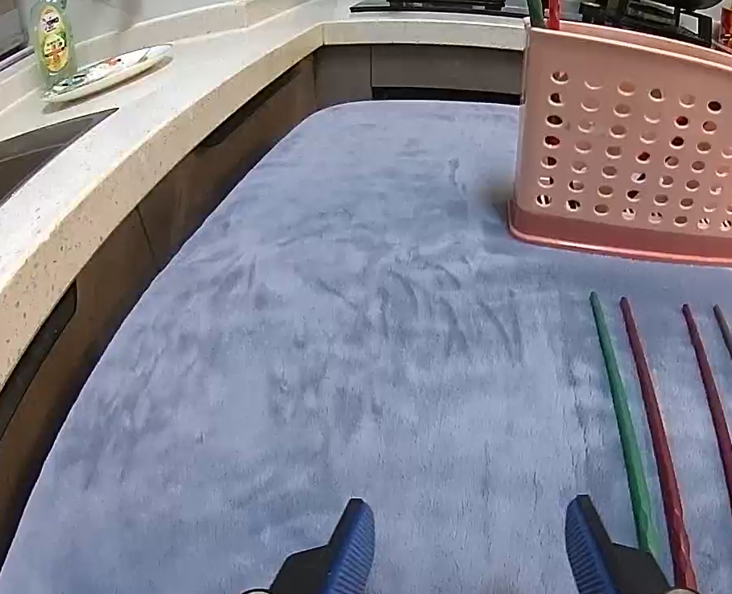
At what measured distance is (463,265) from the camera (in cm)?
30.6

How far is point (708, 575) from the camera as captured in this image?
5.56 inches

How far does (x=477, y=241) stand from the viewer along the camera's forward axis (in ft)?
1.06

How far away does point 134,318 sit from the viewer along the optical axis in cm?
30.3

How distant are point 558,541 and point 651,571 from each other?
0.11 m

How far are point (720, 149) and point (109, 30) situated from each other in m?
0.99

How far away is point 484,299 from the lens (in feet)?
0.92

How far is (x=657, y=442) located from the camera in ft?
0.63

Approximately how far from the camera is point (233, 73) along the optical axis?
1.605 feet

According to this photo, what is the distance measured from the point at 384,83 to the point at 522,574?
2.567 ft

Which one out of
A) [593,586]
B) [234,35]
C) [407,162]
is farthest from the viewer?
[234,35]

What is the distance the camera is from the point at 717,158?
24.4 cm

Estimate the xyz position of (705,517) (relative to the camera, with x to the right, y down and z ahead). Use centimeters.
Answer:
(14.5, 9.3, 16.1)

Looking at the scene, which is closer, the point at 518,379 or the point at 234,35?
the point at 518,379

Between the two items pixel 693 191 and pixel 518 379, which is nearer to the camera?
pixel 518 379

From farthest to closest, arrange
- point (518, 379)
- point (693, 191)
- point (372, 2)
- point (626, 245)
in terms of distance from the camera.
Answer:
point (372, 2) → point (626, 245) → point (693, 191) → point (518, 379)

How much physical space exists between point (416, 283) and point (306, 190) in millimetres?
157

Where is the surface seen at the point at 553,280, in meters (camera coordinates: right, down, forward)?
(0.113, -0.012, 0.288)

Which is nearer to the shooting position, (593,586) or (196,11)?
(593,586)

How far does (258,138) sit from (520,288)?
0.43 m

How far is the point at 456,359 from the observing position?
9.75 inches

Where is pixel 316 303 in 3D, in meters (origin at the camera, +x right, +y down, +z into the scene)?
(-0.029, 0.003, 0.292)
